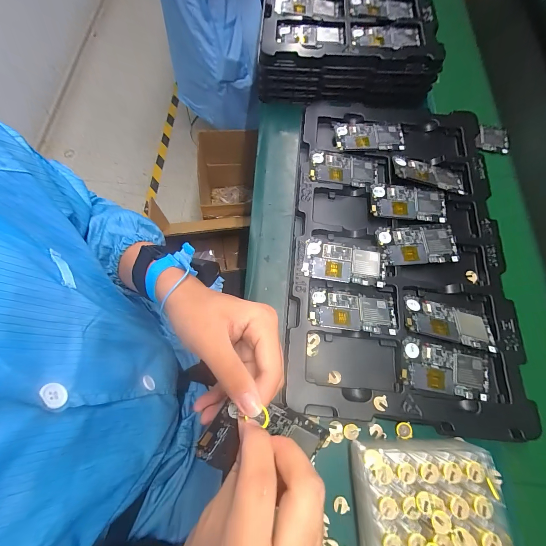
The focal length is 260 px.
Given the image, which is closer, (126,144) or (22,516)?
(22,516)

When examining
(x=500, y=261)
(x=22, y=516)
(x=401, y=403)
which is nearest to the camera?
(x=22, y=516)

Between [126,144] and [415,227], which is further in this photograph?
[126,144]

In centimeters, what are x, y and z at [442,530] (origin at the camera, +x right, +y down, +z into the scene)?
(17.5, 26.8, 26.5)

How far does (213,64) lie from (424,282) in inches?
39.71

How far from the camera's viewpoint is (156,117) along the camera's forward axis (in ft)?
4.883

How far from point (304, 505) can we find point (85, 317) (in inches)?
8.93

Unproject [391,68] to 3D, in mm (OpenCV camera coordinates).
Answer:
(219, -377, 519)

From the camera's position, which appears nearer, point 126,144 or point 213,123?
point 213,123

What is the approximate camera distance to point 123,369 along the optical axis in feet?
0.869

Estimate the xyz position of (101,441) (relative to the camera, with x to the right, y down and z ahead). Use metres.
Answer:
(-0.156, 0.154, 0.223)

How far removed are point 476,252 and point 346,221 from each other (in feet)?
0.691

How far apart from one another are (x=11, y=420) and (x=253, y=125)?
1218 mm

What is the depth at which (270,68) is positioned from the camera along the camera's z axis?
51.3 centimetres

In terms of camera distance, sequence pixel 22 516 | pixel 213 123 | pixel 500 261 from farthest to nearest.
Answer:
pixel 213 123, pixel 500 261, pixel 22 516

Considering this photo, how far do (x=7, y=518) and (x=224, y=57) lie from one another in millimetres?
1190

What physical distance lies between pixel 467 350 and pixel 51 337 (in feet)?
1.592

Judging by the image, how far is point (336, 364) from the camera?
37.1 centimetres

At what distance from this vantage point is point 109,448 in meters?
0.231

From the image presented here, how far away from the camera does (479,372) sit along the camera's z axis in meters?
0.369

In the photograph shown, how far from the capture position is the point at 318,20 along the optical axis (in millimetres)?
556

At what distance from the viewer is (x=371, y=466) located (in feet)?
0.932

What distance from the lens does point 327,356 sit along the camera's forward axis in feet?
1.233
